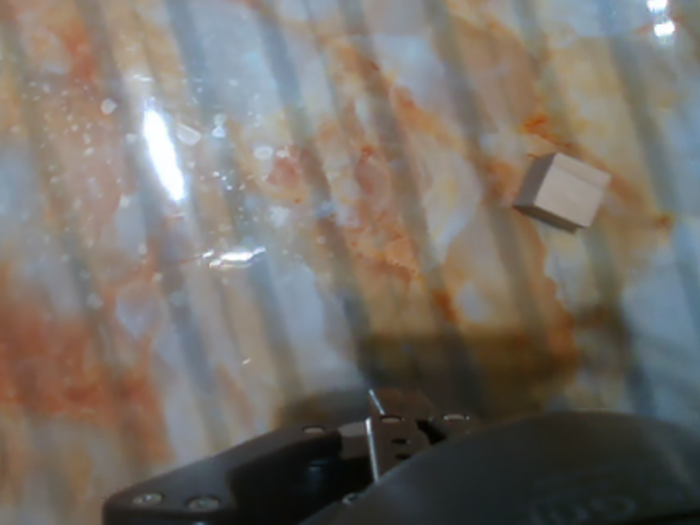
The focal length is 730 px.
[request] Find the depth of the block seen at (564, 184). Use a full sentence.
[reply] In this image, the depth of the block seen at (564, 184) is roughly 369 millimeters.
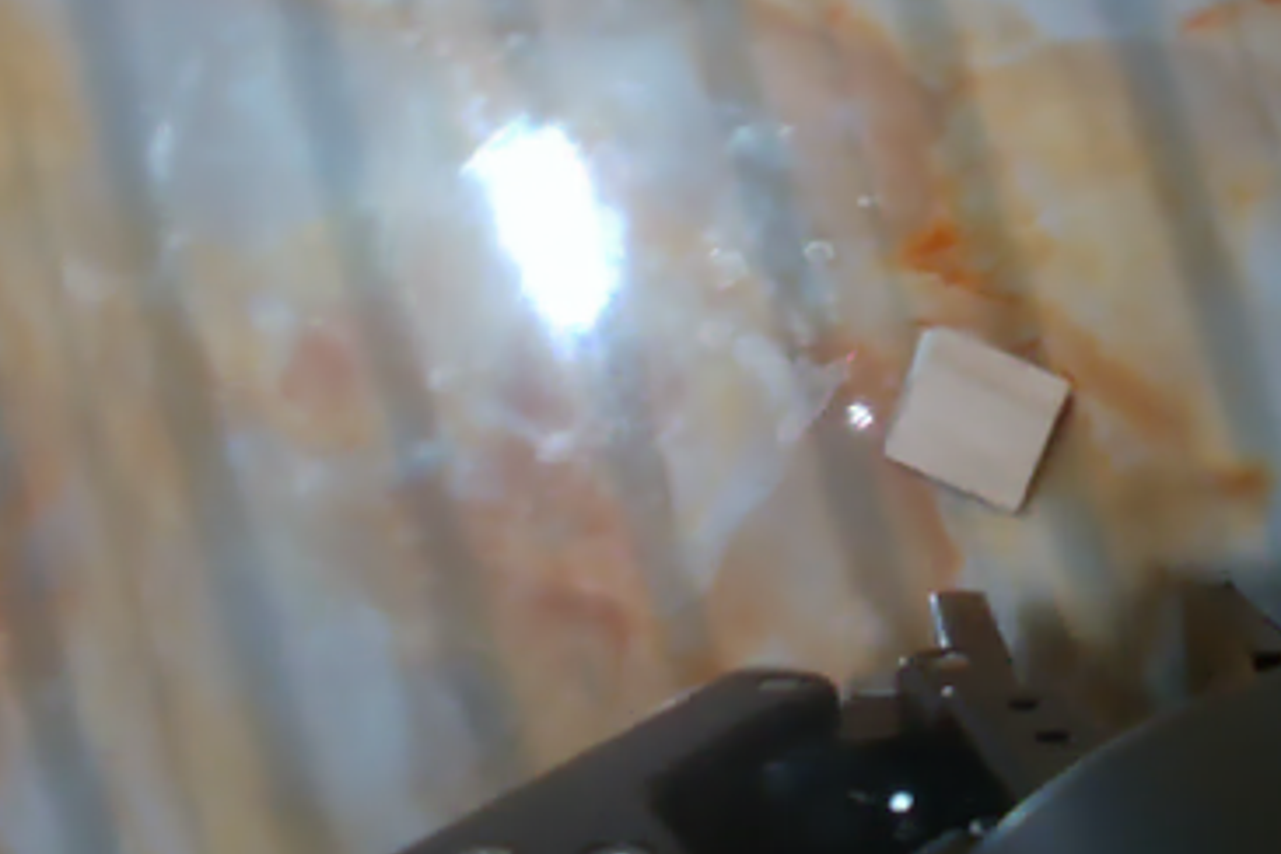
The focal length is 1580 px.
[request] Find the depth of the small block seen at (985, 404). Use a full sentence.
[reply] In this image, the depth of the small block seen at (985, 404) is roughly 323 millimeters.
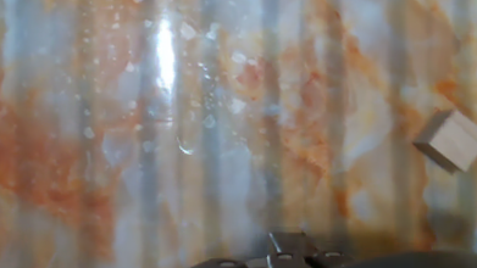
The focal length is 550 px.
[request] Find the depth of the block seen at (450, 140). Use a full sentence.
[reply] In this image, the depth of the block seen at (450, 140) is roughly 364 millimeters.
